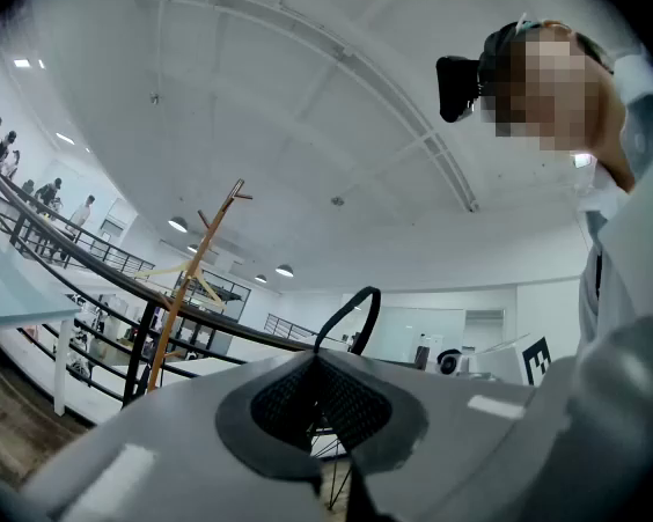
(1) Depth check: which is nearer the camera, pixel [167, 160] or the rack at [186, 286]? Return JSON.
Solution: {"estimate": "rack at [186, 286]"}
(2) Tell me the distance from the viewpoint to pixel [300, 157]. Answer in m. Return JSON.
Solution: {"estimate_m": 2.74}
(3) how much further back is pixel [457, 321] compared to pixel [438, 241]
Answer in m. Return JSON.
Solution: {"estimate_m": 0.59}
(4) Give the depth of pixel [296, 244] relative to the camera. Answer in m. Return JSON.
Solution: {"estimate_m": 5.21}
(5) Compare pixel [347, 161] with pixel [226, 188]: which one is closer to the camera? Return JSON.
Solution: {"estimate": "pixel [347, 161]"}
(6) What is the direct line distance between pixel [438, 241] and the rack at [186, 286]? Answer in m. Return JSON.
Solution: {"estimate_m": 3.50}
